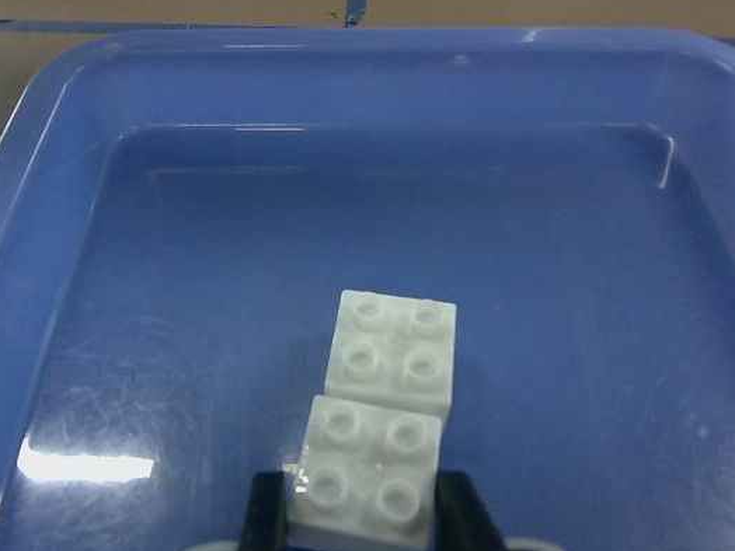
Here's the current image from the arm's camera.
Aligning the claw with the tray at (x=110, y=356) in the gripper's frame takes 73 millimeters left and 29 millimeters up.
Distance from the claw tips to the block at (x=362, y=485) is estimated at 13 millimeters.
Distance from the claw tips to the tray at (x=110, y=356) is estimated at 88 millimeters.
